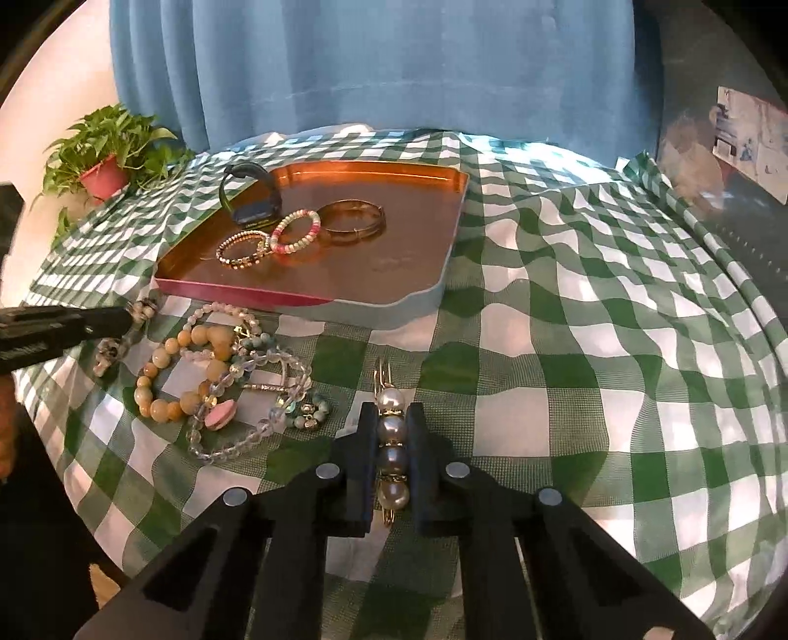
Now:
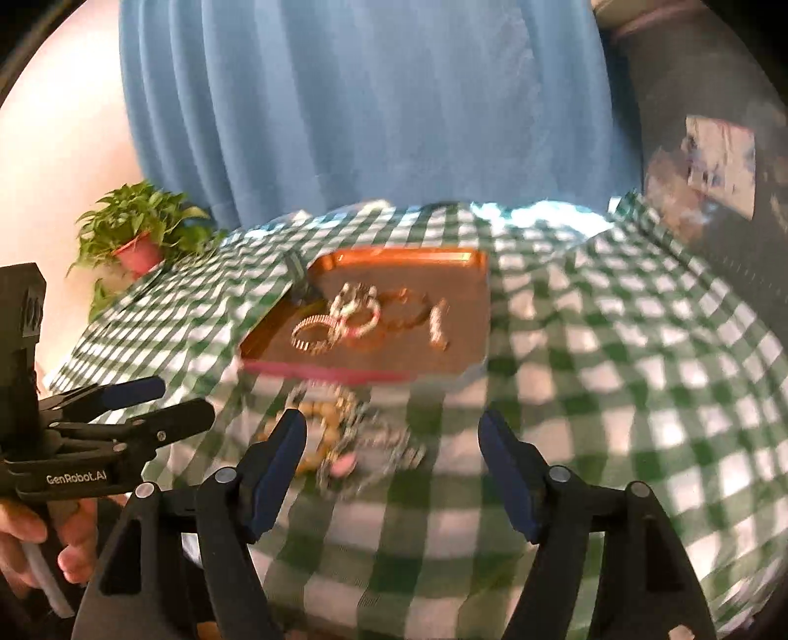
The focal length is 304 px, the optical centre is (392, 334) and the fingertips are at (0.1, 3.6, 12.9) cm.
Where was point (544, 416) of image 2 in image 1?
[516, 377]
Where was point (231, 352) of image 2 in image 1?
[153, 271]
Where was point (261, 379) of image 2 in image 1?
[170, 301]
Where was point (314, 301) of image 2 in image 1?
[260, 217]
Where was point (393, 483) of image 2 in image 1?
[279, 447]
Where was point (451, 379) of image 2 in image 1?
[382, 308]
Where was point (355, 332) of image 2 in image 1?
[287, 247]
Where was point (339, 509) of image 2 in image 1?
[205, 473]
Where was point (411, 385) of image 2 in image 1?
[327, 312]
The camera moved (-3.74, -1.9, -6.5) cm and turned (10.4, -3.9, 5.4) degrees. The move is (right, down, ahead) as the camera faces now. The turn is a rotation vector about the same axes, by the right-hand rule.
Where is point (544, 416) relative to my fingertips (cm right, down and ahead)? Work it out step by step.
Match in image 1: (516, 377)
Lens distortion: too large to triangulate
Depth by eye ≈ 18.5 cm
Right of the camera ≈ 10.5 cm
Down from the camera ≈ 5.7 cm
From the fingertips = (right, down, depth) - fingertips = (10.5, 5.7, 18.5) - (0.1, 3.6, 12.9) = (10.4, 2.1, 5.6) cm
If I closed now, would that point be between the fingertips? no
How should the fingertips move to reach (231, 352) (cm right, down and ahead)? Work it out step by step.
Match in image 1: (153, 271)
Lens distortion: too large to triangulate
Depth by eye ≈ 31.3 cm
Right of the camera ≈ -18.4 cm
Down from the camera ≈ 2.1 cm
From the fingertips = (right, down, depth) - fingertips = (-18.4, 2.1, 31.3) - (0.1, 3.6, 12.9) = (-18.5, -1.5, 18.4) cm
If I closed now, would that point be between the fingertips? no
